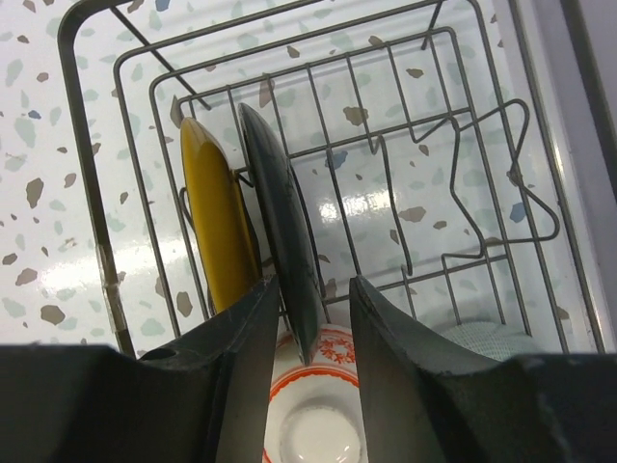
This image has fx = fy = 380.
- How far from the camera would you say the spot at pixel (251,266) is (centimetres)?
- 17.7cm
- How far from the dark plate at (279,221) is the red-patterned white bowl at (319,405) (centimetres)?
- 12.4cm
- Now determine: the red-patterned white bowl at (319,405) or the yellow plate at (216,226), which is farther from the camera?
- the red-patterned white bowl
